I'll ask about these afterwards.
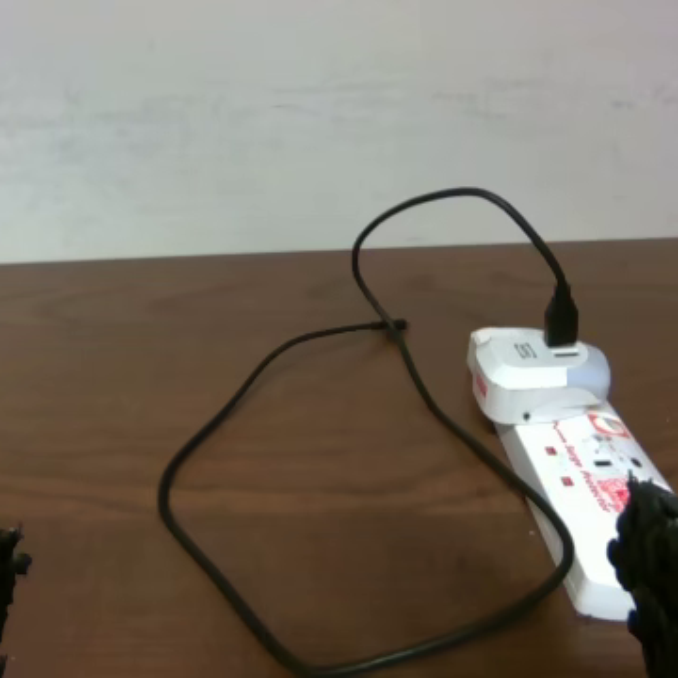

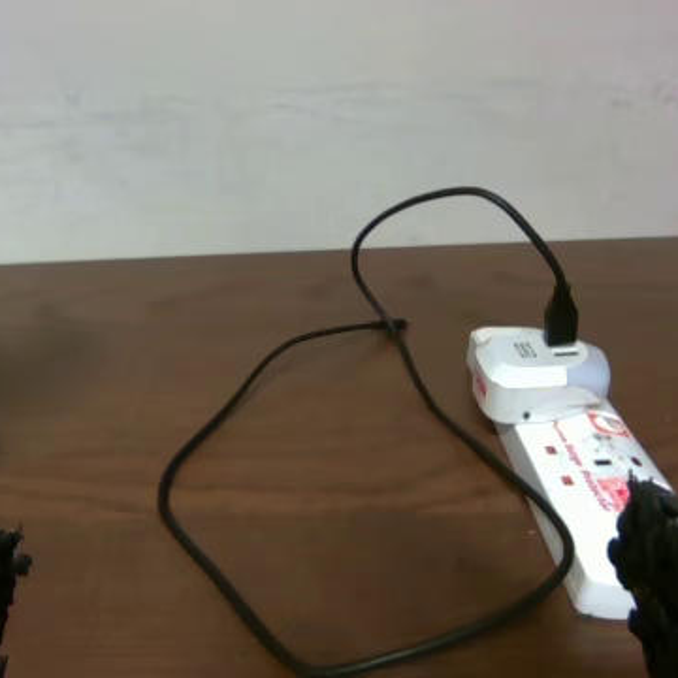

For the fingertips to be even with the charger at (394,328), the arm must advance 14 inches.
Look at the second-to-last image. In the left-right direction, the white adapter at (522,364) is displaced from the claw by 5 inches right.
